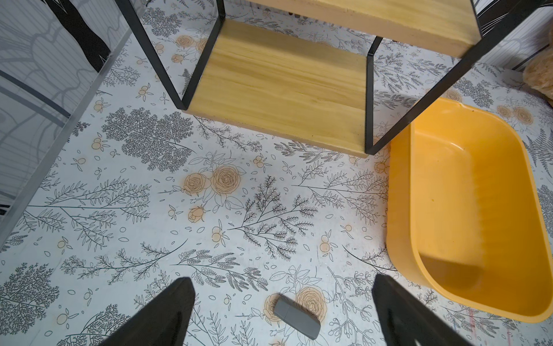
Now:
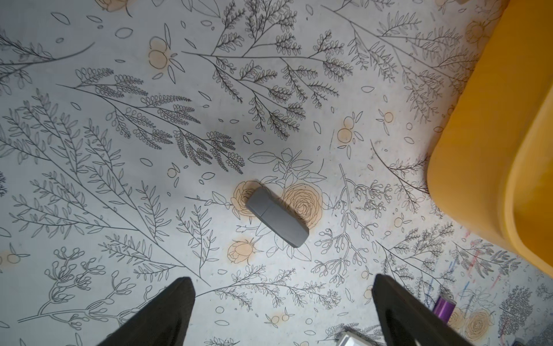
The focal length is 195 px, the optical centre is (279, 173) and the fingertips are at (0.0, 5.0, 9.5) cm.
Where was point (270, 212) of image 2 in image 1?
[290, 314]
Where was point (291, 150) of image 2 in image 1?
[294, 266]
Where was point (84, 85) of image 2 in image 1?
[182, 261]
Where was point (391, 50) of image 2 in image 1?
[335, 192]
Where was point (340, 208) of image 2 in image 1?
[338, 299]
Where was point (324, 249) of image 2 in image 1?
[337, 337]
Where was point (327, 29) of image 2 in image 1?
[297, 194]
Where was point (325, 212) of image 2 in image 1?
[328, 305]
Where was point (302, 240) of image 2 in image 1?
[317, 332]
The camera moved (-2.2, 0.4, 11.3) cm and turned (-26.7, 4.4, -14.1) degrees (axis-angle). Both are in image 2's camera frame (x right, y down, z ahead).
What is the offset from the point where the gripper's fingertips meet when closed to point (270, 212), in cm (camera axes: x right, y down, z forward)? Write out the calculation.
In image 1: (290, 314)
Lens distortion: small, but non-square pixels can throw off triangulation
Depth ≈ 14.1 cm
Right of the camera ≈ -0.6 cm
Down from the camera ≈ 2.6 cm
Offset = (right, down, depth) - fingertips = (-0.6, 2.6, 14.1) - (0.0, 5.0, 9.5) = (-0.6, -2.4, 4.6) cm
Would the fingertips close on that exact spot? no
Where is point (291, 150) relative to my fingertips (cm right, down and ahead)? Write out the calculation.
In image 1: (294, 266)
Lens distortion: small, but non-square pixels can throw off triangulation
Depth ≈ 14.6 cm
Right of the camera = (x - centre x) * depth / focal length = (291 - 279) * 14.6 / 195 = 0.9 cm
Down from the camera = (y - centre y) * depth / focal length = (150 - 173) * 14.6 / 195 = -1.7 cm
Offset = (right, down, depth) - fingertips = (0.9, -1.7, 14.6) - (0.0, 5.0, 9.5) = (0.9, -6.7, 5.1) cm
Would the fingertips close on that exact spot? no
